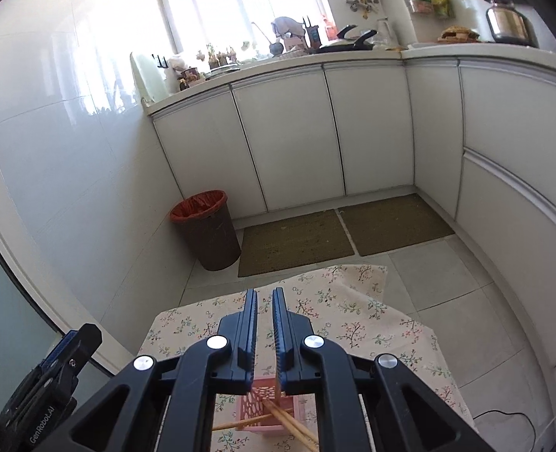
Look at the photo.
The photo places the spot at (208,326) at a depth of 45.7 cm.
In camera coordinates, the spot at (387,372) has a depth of 6.0 cm.
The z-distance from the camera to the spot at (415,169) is 106.0 cm.
